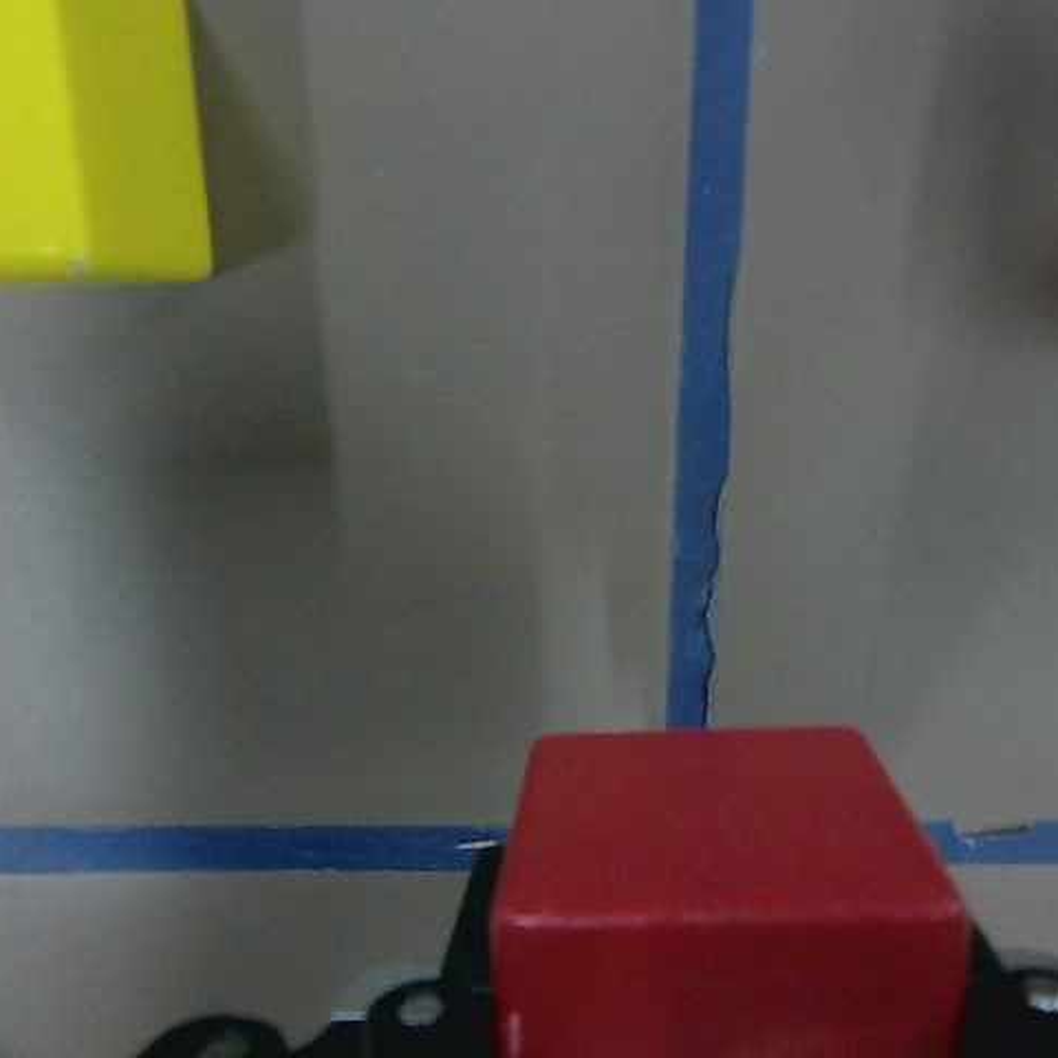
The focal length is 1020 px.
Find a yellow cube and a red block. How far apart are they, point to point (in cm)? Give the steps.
Yellow cube: pixel (51, 109), depth ≈ 12.6 cm
Red block: pixel (717, 893), depth ≈ 11.0 cm
Gap across the image ≈ 12.2 cm
Depth gap = 12.6 - 11.0 = 1.6 cm
Distance = √(gap across the image² + depth gap²) = √(12.2² + 1.6²) = 12.3 cm
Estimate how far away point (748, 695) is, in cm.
19.8
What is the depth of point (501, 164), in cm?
17.4
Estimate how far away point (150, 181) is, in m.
0.148
